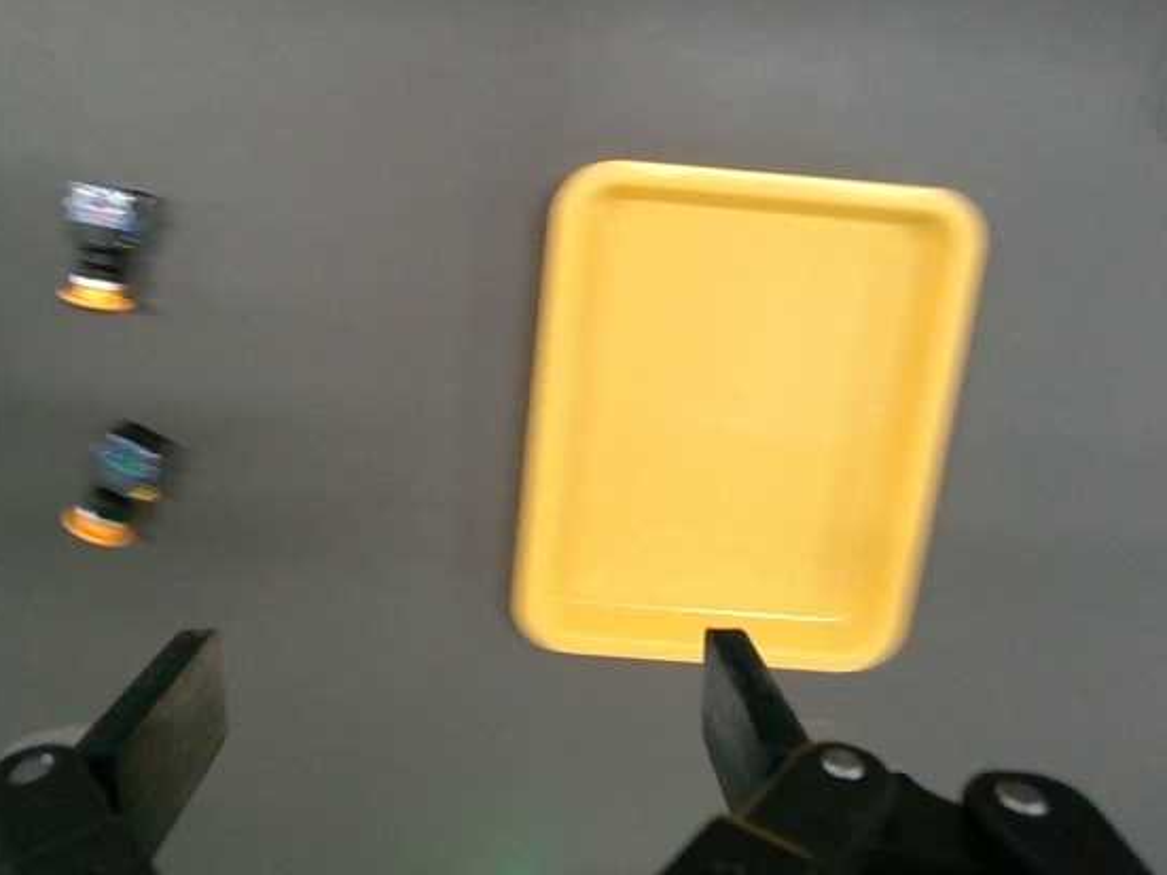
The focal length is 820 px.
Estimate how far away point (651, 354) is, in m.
0.545
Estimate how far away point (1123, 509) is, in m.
0.569
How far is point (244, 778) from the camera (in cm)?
62.5
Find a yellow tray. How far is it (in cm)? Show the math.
Location: (752, 333)
Edges: (535, 399), (946, 438)
Size in the image = √((946 - 535)² + (438 - 399)²) = 413 px
Actual size ≈ 27.0 cm
Depth = focal length · actual size / size in the image = 820 · 27.0 / 413 = 53.6 cm
